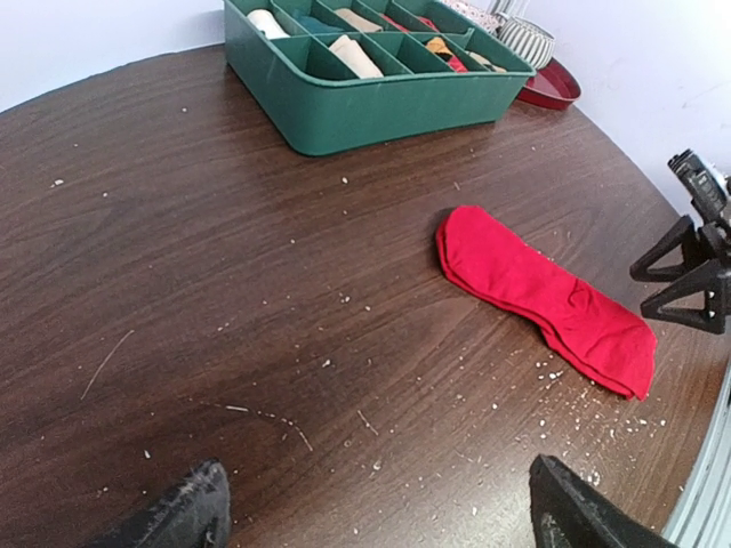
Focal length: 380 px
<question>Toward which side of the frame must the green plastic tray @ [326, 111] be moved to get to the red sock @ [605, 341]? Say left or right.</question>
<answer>Right.</answer>
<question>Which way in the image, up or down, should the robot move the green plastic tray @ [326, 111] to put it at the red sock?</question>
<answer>Down.</answer>
